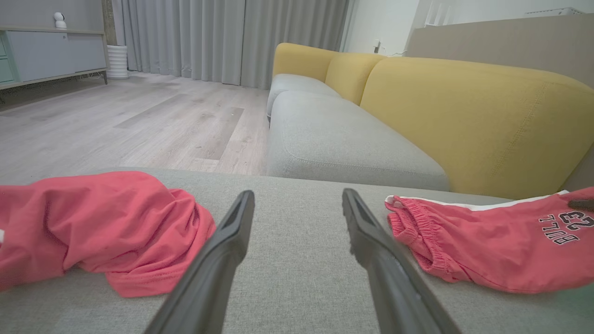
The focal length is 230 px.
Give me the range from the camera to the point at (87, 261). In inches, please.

Somewhere near 7.6 inches.

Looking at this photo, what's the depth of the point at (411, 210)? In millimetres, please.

I'd estimate 306 millimetres.

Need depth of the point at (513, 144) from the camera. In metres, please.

Maybe 0.598 metres.

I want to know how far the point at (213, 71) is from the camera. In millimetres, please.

Roughly 3369 millimetres from the viewpoint.

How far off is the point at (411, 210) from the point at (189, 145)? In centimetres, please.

That's roughly 134.3 centimetres.

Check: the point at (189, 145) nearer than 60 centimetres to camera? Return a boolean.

false

